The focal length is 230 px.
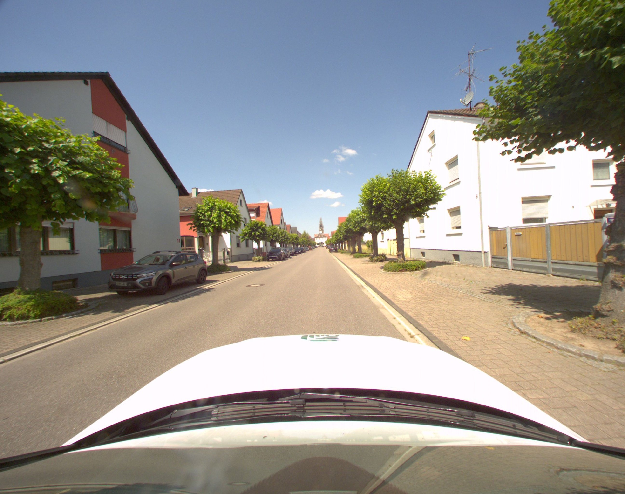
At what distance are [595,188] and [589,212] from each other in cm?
106

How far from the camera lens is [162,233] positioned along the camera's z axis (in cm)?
1579

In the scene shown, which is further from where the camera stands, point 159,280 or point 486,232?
point 486,232

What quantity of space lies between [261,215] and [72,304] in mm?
38647

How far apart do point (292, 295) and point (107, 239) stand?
37.4 ft

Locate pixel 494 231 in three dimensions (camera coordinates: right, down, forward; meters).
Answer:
(7.69, -0.59, 10.13)

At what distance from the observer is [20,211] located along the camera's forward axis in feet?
19.2

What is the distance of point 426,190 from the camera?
11.1 m

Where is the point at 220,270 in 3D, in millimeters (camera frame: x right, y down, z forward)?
(-6627, 1646, 15982)

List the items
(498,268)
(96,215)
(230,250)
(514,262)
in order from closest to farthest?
(96,215) → (514,262) → (498,268) → (230,250)

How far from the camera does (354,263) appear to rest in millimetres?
18484

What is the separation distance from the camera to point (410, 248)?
2000cm

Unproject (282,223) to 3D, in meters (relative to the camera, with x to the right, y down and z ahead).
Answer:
(-9.27, -5.82, 63.78)

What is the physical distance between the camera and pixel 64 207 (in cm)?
673

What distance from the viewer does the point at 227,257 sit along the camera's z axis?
1056 inches

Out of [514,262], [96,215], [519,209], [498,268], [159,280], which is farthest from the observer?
[519,209]

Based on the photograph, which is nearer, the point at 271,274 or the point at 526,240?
the point at 526,240

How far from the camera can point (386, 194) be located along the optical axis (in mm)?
11459

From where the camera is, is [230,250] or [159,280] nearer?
[159,280]

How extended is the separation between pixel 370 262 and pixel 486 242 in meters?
8.79

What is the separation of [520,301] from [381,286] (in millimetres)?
3752

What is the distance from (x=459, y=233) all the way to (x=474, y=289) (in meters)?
7.16

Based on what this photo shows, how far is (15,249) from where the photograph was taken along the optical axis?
817cm
